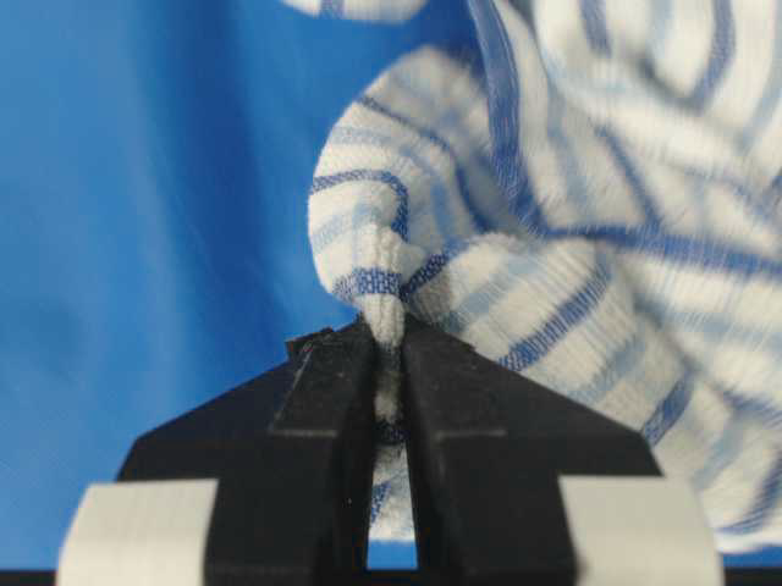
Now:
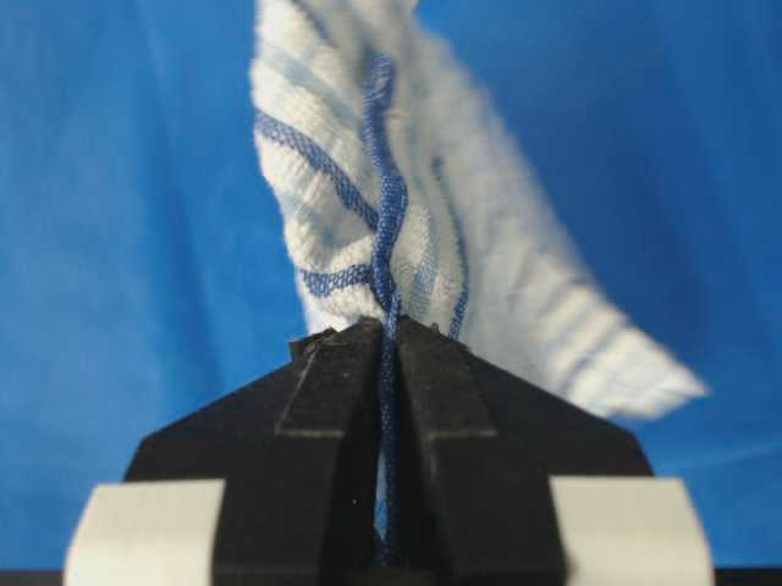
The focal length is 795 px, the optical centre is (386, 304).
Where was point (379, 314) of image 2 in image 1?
moved
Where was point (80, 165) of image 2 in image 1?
out of view
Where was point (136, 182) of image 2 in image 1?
out of view
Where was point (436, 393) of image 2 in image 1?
on the gripper
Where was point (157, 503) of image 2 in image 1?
on the gripper
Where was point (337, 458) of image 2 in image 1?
on the gripper
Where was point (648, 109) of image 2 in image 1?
out of view
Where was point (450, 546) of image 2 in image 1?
on the gripper
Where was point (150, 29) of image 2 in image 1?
out of view
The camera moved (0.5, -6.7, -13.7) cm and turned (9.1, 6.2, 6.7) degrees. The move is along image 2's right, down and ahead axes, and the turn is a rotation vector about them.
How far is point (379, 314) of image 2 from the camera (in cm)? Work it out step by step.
Match in image 1: it moved, so can't triangulate
Depth ≈ 14.7 cm
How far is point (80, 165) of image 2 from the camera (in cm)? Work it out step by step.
Match in image 1: out of view, so can't triangulate
Depth ≈ 36.9 cm
